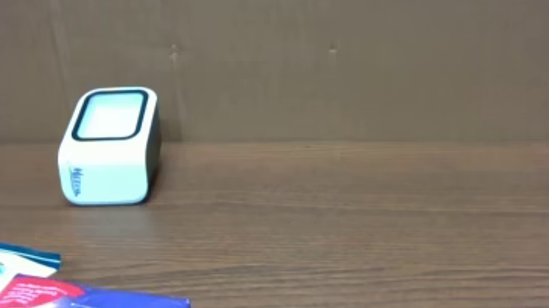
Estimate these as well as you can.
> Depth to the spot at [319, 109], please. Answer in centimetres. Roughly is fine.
63 centimetres
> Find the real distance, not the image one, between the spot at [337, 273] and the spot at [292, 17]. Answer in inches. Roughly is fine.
12 inches
